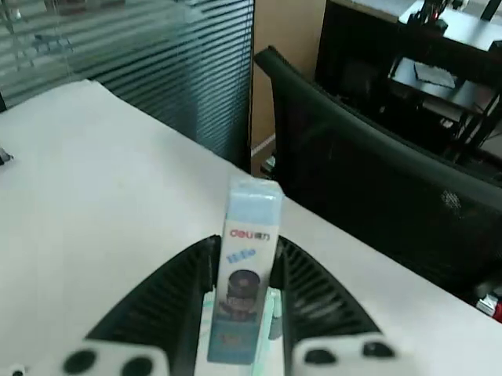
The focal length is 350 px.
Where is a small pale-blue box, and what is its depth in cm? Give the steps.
Position in the image: (249, 222)
Edge pixels: (218, 267), (269, 275)
Apparent size = √((269 - 218)² + (275 - 267)²) = 52 px
True size ≈ 1.8 cm
Depth = focal length × true size / apparent size = 350 × 1.8 / 52 = 12.1 cm
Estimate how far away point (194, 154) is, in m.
0.67
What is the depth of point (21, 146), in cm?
61.2
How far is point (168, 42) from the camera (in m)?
0.99
